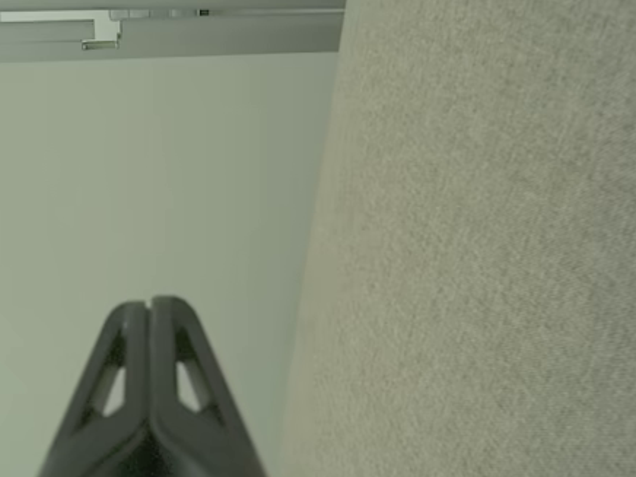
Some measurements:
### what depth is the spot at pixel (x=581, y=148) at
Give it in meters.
Roughly 0.207 meters

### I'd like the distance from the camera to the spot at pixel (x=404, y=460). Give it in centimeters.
Roughly 31.0 centimeters

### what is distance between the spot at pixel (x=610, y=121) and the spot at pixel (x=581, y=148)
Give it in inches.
Roughly 0.4 inches

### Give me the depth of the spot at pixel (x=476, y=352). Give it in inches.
Roughly 10.0 inches

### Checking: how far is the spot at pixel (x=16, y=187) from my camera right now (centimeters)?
Roughly 67.4 centimeters

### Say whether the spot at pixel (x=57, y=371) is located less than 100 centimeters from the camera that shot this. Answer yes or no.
Yes

